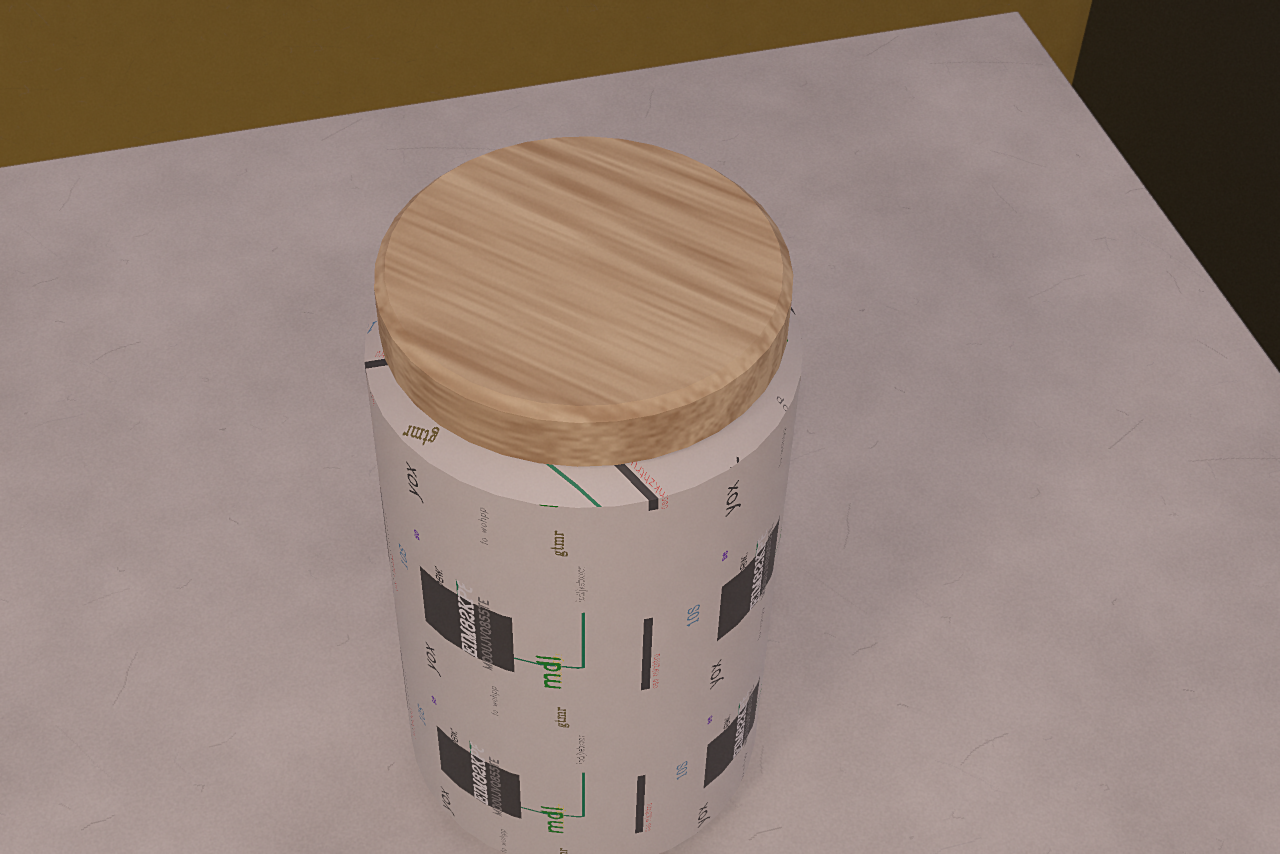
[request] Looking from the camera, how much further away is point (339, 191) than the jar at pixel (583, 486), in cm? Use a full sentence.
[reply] Along the optical axis, point (339, 191) is offset behind the jar at pixel (583, 486) by 25.6cm.
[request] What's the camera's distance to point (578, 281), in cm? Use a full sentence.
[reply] The range from the camera to point (578, 281) is 32.4cm.
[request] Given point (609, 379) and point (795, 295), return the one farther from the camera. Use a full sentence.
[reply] Of point (609, 379) and point (795, 295), the one with the larger depth is point (795, 295).
